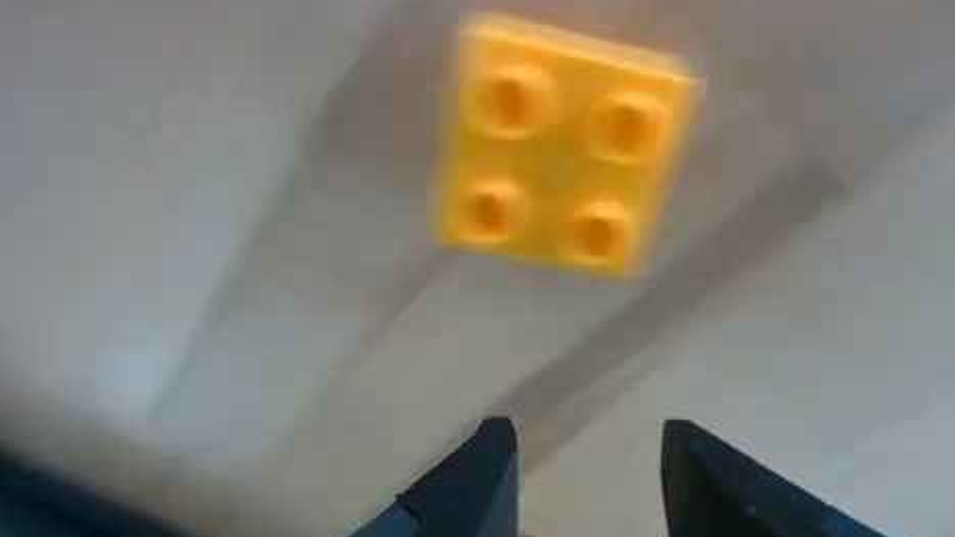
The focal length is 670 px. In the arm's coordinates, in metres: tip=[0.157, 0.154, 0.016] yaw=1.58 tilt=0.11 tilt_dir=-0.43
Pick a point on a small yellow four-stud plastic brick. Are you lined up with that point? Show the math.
Small yellow four-stud plastic brick: pixel (562, 145)
Spot straight below the gripper: (587, 362)
Error right in the picture ≈ -0.006 m
Error up in the picture ≈ 0.048 m
Picture right, in the arm's axes = (cos(yaw), sin(yaw)) = (cos(1.58), sin(1.58)) = (-0.009, 1.000)
Picture up, in the arm's axes = (-sin(yaw), cos(yaw)) = (-1.000, -0.009)
Move = error right × picture right + error up × picture up = -0.006 × (-0.009, 1.000) + 0.048 × (-1.000, -0.009) = (-0.048, -0.006) m
Target = tip + move = (0.157, 0.154) + (-0.048, -0.006) = (0.109, 0.148) m
Length of the move = √((-0.048)² + (-0.006)²) = 0.048 m
Lined up (within 0.02 m)? 0.048 ≥ 0.02, so no
